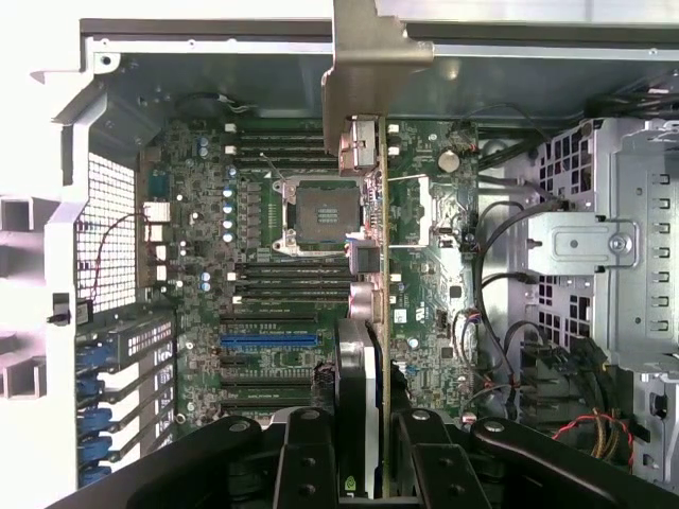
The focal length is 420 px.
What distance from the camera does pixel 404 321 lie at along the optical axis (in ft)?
1.289

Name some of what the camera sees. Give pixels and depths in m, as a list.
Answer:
- drive cage (594, 243): 0.317 m
- gpu (359, 360): 0.125 m
- open socket (323, 210): 0.388 m

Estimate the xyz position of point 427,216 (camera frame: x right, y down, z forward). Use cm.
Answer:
(7.3, -3.5, 34.4)

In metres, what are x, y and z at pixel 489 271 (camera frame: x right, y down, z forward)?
(0.146, 0.012, 0.404)

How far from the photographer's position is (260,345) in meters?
0.388

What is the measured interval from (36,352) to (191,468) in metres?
0.413

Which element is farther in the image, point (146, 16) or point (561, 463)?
point (146, 16)

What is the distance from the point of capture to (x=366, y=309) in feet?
0.481

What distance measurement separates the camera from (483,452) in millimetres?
98

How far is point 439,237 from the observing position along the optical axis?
0.391 meters

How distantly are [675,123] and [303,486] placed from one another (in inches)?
14.12

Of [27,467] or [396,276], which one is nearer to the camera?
[396,276]

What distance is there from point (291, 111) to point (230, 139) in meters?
0.061

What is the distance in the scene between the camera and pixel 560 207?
0.340 m

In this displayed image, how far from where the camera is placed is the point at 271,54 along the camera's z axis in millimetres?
244

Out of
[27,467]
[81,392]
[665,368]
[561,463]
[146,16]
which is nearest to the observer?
[561,463]

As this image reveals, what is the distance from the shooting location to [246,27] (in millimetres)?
239

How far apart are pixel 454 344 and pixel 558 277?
0.361 feet
